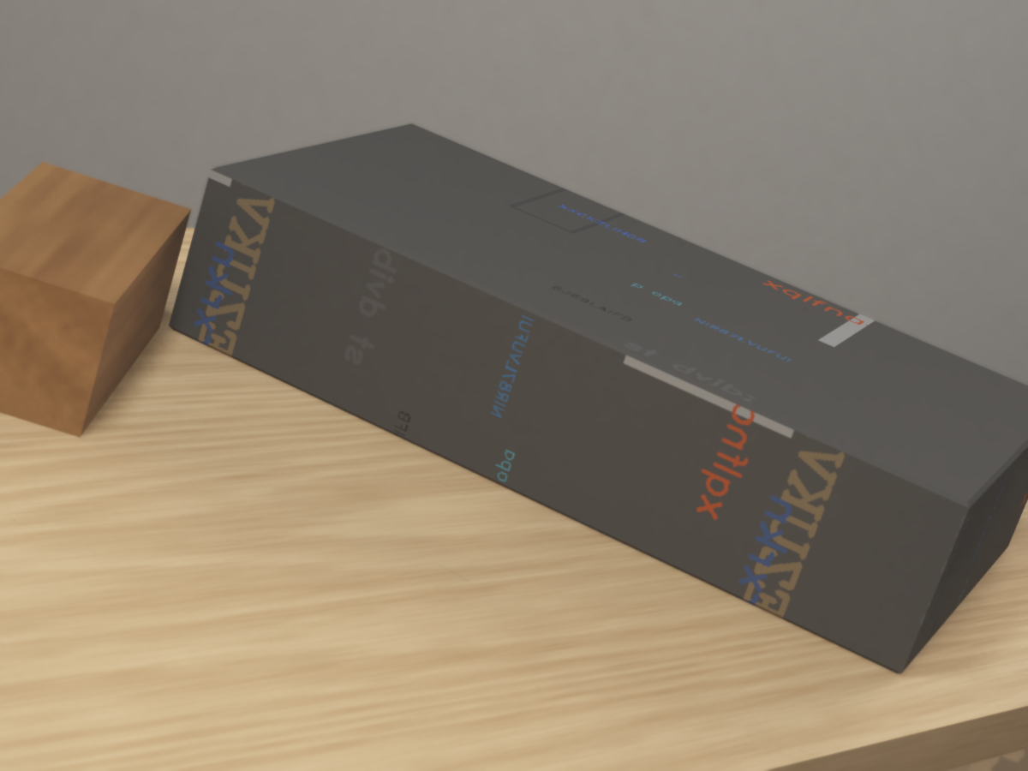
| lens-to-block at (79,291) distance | 16 inches |
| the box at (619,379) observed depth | 17 inches |
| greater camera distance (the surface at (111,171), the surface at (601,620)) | The surface at (111,171) |
